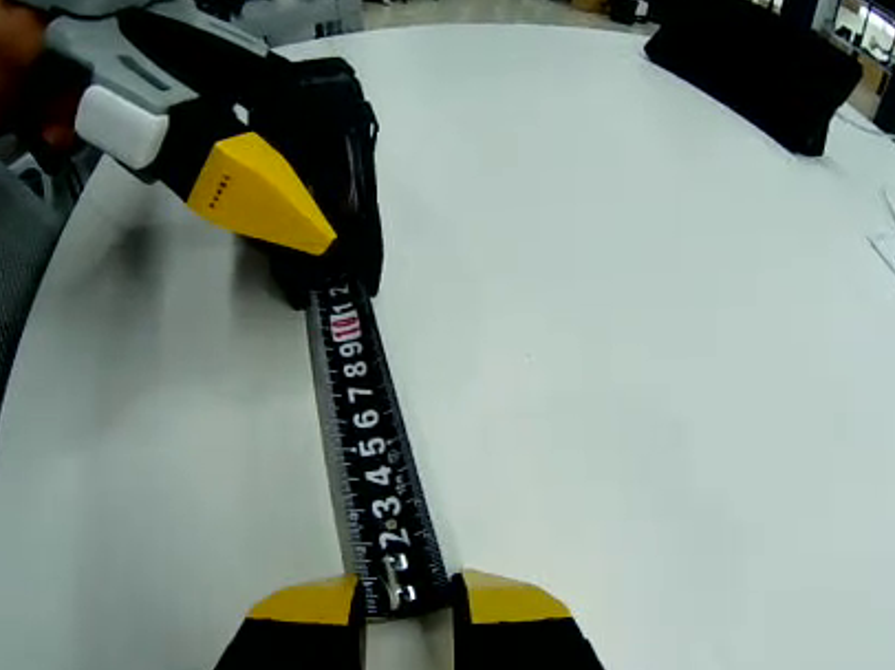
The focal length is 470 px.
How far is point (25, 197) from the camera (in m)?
0.23
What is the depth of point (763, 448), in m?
0.14
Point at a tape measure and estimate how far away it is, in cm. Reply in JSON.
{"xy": [393, 552], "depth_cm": 11.8}
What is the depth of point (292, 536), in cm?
13.4
